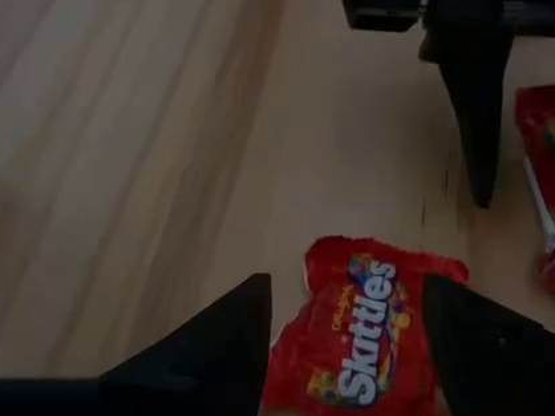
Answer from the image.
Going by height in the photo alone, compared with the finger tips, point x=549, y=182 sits higher.
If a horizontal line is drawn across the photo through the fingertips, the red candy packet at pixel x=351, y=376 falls below it.
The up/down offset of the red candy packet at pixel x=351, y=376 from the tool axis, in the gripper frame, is 5 cm down.
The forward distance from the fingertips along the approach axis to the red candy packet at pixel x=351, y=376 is 3 cm.
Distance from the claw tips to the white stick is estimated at 14 cm.
